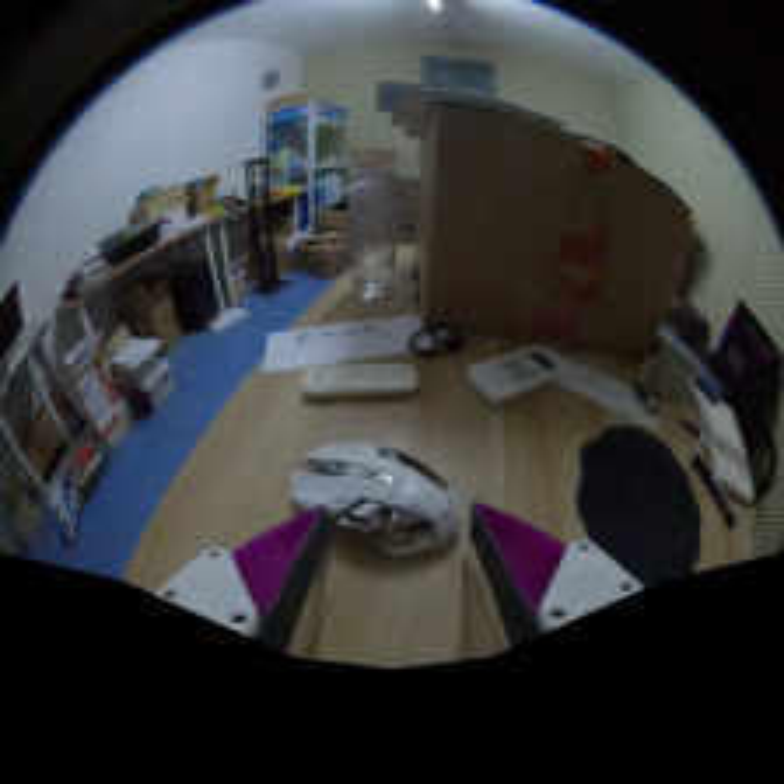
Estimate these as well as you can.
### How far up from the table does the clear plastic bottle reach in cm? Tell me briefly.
It's 20.2cm tall.

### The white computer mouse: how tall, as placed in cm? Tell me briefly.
I'd say 4.1cm.

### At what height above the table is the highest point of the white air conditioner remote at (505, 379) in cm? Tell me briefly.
It reaches 1.8cm.

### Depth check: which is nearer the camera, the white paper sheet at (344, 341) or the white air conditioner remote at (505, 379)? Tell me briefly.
The white air conditioner remote is the nearer one.

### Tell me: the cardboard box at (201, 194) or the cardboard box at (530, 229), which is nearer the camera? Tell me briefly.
The cardboard box at (530, 229) is closer to the camera.

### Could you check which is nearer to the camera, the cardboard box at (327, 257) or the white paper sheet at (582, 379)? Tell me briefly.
The white paper sheet is closest.

